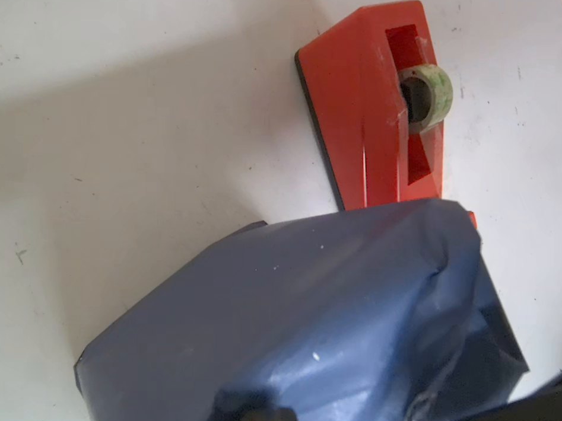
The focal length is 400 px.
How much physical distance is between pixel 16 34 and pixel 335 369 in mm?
199

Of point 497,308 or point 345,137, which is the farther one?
point 345,137

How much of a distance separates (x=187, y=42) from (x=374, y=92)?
0.11m

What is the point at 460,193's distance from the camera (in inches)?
14.47

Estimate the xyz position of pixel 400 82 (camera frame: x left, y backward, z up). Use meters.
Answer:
(-0.071, -0.239, 0.072)

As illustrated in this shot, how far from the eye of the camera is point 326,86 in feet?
0.84

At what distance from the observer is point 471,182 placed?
0.38 meters

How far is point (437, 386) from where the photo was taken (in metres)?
0.12

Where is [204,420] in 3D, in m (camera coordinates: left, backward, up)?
(0.017, -0.088, -0.043)

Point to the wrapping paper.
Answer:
[287,293]

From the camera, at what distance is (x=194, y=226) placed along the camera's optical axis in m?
0.23

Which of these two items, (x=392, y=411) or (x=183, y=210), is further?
(x=183, y=210)

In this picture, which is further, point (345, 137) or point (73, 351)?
point (345, 137)

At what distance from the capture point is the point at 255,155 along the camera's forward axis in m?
0.25

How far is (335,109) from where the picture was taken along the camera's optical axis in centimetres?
25.7

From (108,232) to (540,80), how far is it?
503 mm

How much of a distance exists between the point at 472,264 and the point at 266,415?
85mm

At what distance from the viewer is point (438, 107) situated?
236 mm
